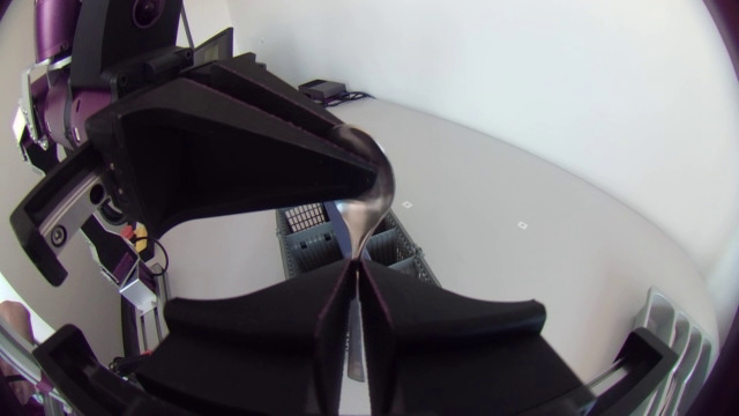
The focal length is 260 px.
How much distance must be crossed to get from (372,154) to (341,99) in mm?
1019

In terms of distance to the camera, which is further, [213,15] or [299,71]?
[213,15]

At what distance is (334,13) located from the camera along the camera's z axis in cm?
91.9

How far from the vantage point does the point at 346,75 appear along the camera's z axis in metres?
1.092

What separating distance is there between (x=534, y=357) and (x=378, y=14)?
0.987 meters

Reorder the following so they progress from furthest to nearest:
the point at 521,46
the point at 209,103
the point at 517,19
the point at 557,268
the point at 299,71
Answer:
the point at 299,71, the point at 521,46, the point at 517,19, the point at 557,268, the point at 209,103

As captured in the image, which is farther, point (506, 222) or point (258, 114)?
point (506, 222)

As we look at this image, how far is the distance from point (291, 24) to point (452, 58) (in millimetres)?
1022

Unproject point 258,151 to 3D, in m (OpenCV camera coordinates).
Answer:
(-0.030, -0.013, 0.074)

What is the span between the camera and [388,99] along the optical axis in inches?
38.15

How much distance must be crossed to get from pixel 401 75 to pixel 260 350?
94.5 cm

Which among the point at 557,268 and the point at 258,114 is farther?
the point at 557,268

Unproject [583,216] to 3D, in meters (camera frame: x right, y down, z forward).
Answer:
(0.473, 0.046, 0.401)

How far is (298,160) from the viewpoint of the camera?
0.255 feet

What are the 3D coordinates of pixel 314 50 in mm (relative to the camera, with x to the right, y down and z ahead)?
(-225, -733, 1177)

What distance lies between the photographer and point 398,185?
0.569 m

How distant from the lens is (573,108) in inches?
17.36

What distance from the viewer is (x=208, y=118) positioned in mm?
62

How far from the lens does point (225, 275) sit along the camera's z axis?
1.424ft

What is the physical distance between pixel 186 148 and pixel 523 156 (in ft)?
2.349

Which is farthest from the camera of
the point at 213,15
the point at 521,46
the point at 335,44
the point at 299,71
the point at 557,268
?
the point at 213,15

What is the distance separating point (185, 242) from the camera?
0.519 meters

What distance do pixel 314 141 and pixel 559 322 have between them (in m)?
0.417
